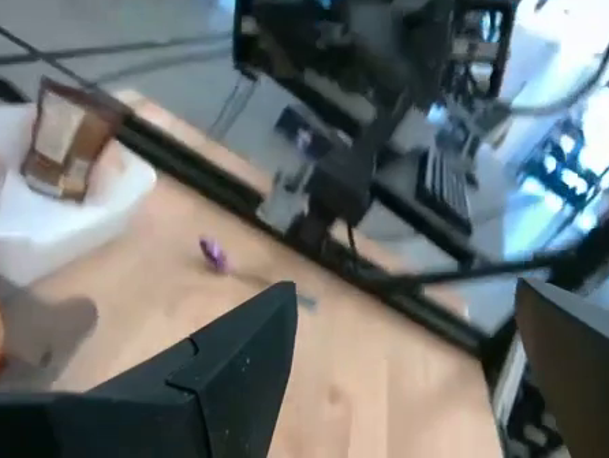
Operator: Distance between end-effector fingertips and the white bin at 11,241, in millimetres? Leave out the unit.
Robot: 334
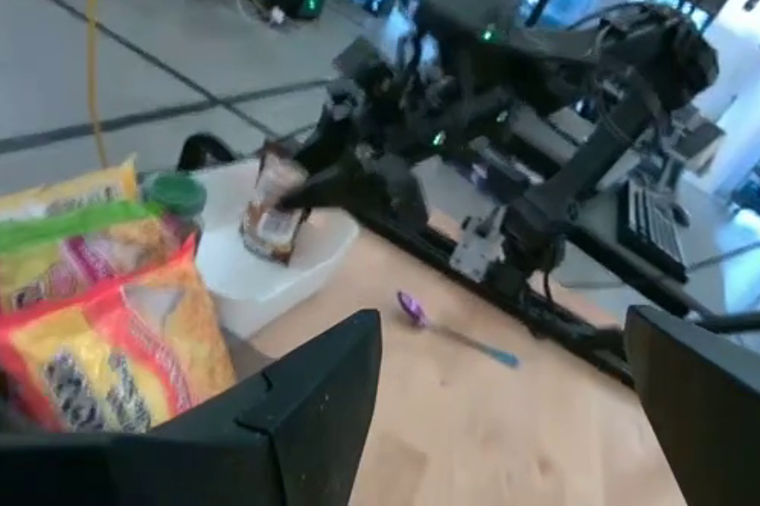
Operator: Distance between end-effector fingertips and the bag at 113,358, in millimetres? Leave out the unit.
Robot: 257
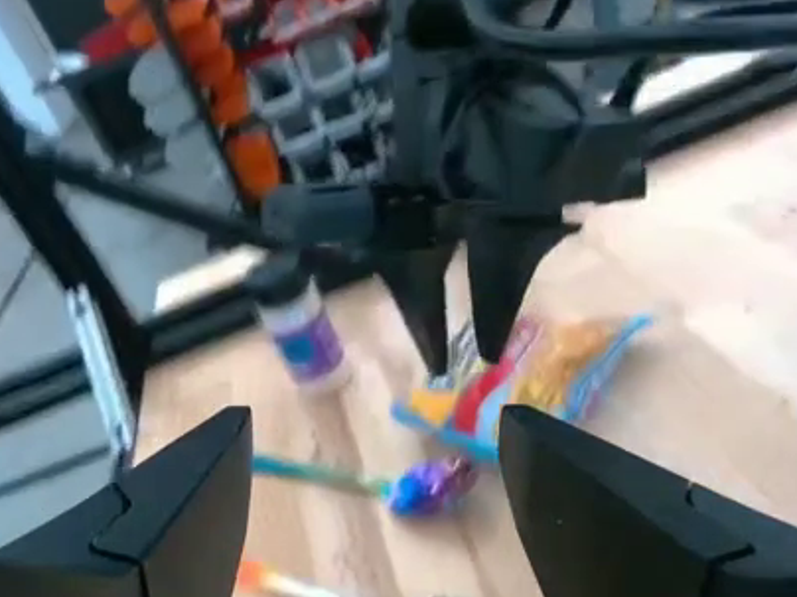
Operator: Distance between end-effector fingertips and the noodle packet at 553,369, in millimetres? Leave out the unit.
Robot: 295
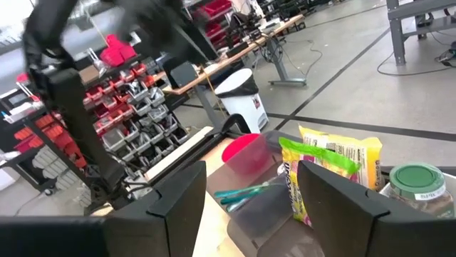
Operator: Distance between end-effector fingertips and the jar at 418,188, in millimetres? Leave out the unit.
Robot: 216
